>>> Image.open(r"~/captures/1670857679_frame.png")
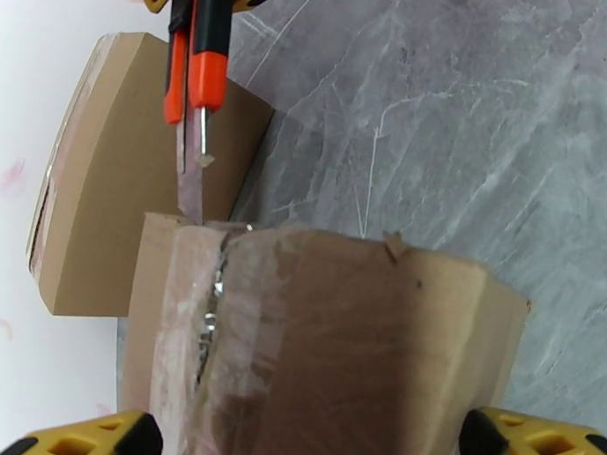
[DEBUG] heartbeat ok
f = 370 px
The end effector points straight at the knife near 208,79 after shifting 4 cm left and 8 cm up.
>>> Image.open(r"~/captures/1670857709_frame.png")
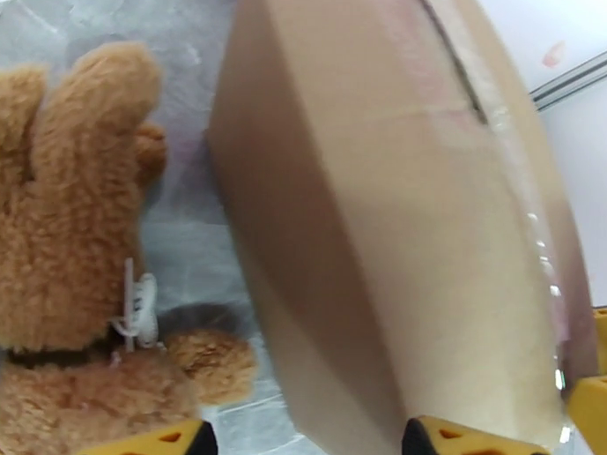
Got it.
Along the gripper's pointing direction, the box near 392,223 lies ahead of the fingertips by 3 cm.
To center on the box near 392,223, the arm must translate right.
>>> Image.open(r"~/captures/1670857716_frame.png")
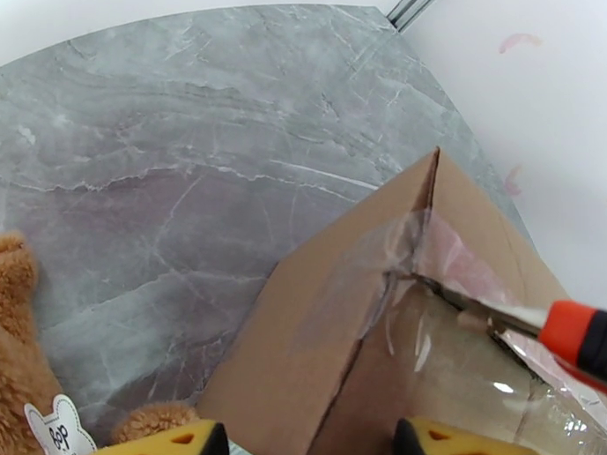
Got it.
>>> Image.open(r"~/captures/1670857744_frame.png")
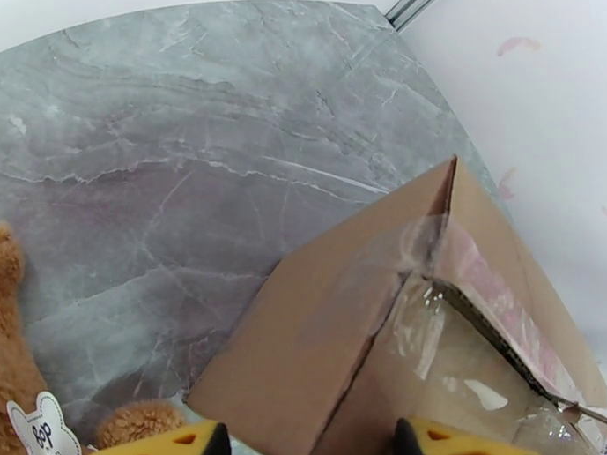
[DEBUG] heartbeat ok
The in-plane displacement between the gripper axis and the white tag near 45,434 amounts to 11 cm left and 3 cm down.
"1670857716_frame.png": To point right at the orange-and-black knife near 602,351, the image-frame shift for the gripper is up.
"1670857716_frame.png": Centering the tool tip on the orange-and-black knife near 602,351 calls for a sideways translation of 5 cm right.
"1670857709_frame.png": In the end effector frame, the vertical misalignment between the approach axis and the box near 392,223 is 4 cm up.
